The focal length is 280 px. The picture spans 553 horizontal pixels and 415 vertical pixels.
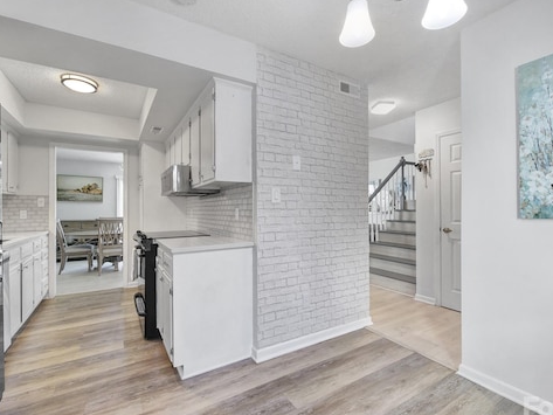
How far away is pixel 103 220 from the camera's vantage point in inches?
229

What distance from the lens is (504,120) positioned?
1.88 metres

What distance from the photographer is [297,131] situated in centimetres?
251

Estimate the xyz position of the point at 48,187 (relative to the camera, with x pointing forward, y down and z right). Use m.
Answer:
(3.86, -0.27, -3.23)

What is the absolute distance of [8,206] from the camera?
11.9ft

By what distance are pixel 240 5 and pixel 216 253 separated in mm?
1737

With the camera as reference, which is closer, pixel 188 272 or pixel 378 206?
pixel 188 272

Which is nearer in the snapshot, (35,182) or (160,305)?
(160,305)

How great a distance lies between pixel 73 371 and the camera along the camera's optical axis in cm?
205

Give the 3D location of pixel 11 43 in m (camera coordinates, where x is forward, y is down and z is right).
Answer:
(1.72, -1.01, -1.66)

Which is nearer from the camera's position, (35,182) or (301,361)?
(301,361)

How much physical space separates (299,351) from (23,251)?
114 inches

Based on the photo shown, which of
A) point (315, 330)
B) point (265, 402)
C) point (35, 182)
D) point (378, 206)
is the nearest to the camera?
point (265, 402)

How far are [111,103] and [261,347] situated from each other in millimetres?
3452

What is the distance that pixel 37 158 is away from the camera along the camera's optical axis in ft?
12.6

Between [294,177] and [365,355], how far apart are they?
1.63m

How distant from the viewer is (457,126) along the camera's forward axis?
335 cm

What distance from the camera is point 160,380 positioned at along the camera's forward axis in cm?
196

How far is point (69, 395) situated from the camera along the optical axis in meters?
1.77

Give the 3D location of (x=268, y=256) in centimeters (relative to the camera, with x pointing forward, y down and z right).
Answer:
(233, 42, -7)

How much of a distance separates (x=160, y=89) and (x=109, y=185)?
21.8 feet

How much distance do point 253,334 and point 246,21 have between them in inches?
95.3

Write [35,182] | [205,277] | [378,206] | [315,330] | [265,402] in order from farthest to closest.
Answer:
[378,206] → [35,182] → [315,330] → [205,277] → [265,402]
